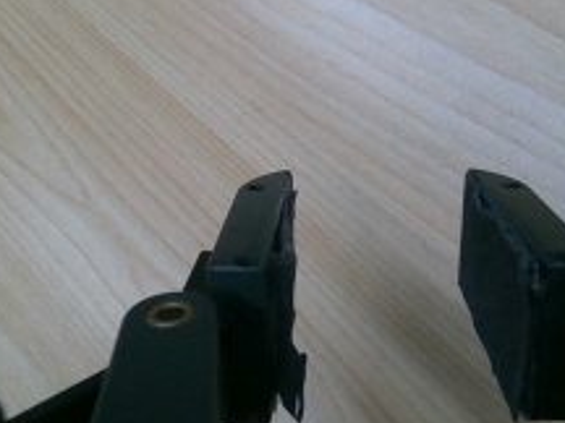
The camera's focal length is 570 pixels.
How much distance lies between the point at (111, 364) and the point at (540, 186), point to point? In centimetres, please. 11.1 centimetres
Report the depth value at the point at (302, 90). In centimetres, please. 15.7 centimetres
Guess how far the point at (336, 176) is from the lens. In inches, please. 5.8 inches
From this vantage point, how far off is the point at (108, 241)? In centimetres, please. 15.7 centimetres
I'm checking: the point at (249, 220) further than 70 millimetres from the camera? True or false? True
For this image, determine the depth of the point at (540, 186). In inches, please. 5.3 inches
